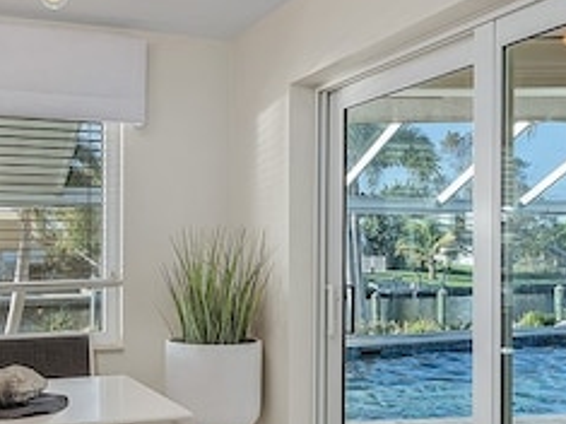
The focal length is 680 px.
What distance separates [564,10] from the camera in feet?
7.40

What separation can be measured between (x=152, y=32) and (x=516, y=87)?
1879 millimetres

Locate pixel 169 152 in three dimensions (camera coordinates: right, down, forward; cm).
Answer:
(-62, -30, 360)

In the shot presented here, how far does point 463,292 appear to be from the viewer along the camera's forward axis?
8.53 ft

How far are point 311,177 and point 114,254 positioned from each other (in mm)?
1061

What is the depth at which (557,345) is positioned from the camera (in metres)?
2.27

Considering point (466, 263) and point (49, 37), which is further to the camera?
point (49, 37)

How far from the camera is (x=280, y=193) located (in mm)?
3285

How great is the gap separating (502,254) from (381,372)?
2.83ft

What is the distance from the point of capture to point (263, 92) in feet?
11.4

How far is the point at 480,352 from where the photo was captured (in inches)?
95.7

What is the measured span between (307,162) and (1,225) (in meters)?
1.50

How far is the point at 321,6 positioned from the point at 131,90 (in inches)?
39.8

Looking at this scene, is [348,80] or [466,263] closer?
[466,263]

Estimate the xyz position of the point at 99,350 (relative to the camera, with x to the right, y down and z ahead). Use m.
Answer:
(-0.94, 0.70, 3.30)

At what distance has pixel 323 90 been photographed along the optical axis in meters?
3.32

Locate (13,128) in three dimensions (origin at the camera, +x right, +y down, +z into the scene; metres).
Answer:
(-1.34, -0.41, 3.23)

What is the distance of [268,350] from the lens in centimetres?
331

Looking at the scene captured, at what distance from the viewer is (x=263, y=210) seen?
341cm

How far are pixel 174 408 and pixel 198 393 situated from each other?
897 millimetres

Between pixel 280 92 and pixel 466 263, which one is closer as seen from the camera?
pixel 466 263
